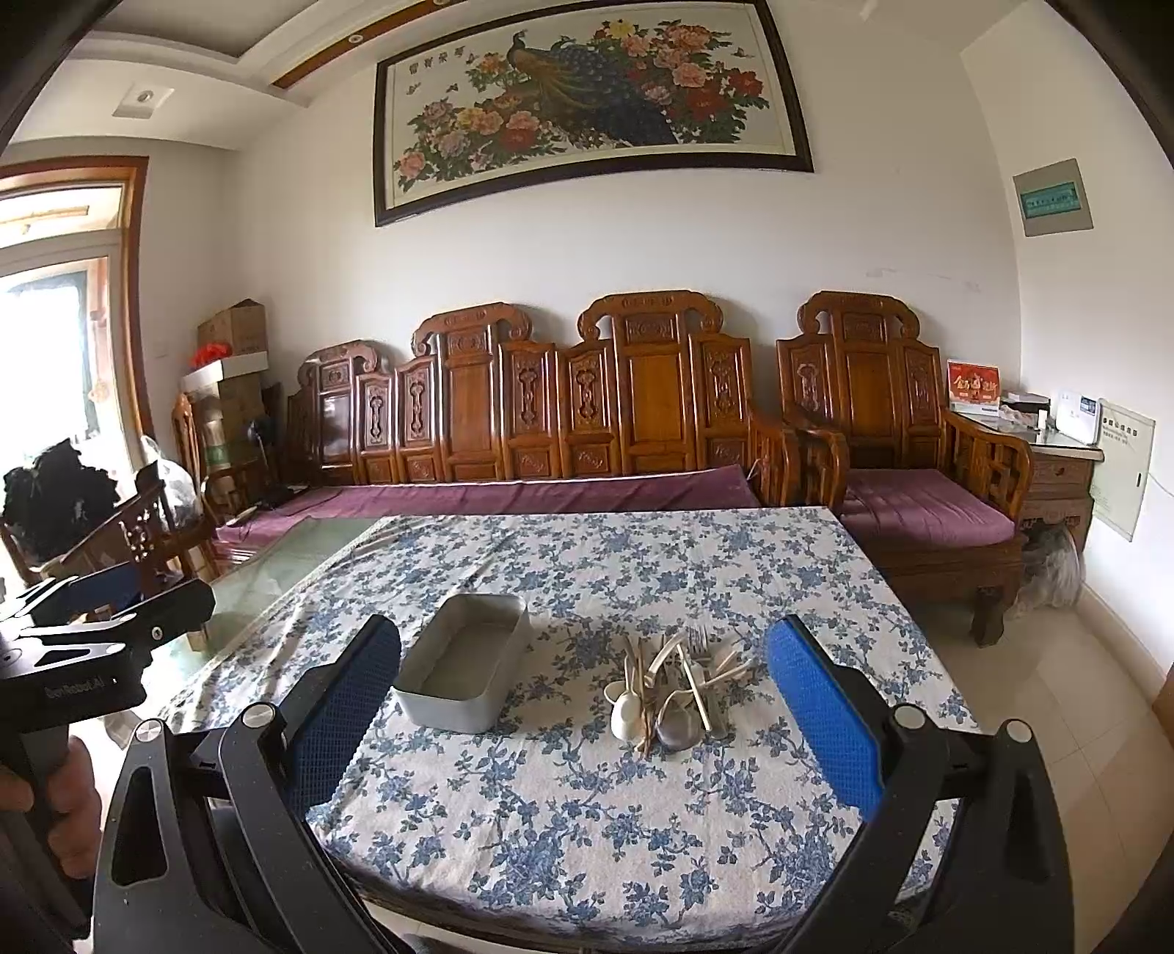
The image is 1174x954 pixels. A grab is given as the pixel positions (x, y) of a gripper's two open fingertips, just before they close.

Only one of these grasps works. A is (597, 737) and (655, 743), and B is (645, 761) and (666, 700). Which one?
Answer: A

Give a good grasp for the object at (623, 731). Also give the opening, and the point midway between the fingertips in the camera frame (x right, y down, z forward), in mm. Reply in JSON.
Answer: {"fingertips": [[605, 722], [655, 726]], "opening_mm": 53, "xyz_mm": [48, 239, 428]}

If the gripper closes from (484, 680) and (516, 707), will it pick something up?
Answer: Yes

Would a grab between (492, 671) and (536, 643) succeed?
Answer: Yes

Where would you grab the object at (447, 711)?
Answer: [[487, 675], [518, 700]]

